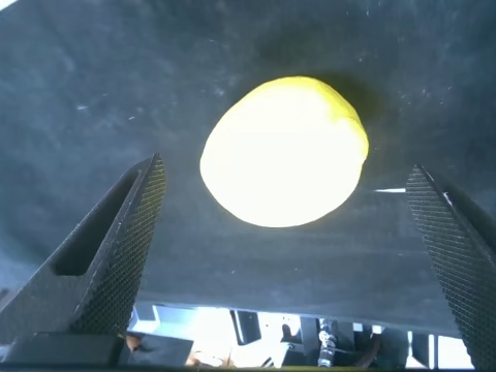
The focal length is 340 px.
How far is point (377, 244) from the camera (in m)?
0.23
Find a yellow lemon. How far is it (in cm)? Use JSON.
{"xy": [287, 148], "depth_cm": 12.5}
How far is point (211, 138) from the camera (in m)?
0.15
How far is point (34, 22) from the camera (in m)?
0.16
